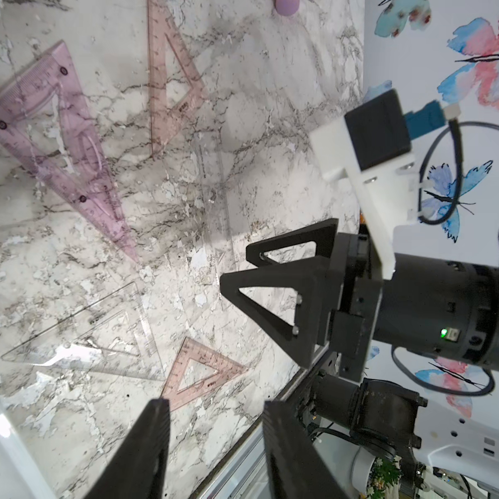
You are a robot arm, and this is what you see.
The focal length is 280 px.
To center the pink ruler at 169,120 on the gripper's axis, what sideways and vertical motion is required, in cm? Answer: It's 3.6cm to the left and 7.7cm up in the gripper's frame.
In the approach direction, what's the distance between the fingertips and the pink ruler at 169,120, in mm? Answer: Something like 178mm.
